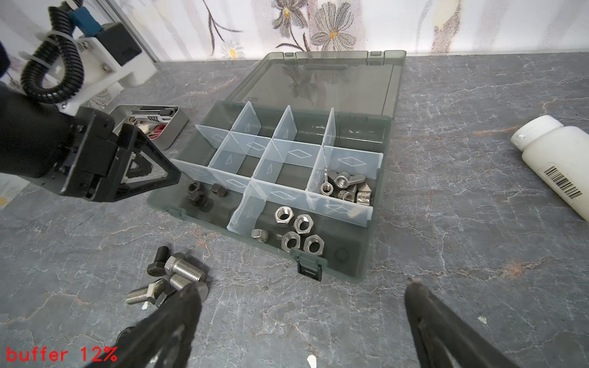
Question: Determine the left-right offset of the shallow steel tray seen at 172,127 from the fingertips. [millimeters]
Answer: left: 258

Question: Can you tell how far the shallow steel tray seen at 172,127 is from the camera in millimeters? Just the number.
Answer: 418

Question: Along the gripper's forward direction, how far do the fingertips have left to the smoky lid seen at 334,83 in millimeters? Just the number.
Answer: 379

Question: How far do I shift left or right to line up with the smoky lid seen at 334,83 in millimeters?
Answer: right: 66

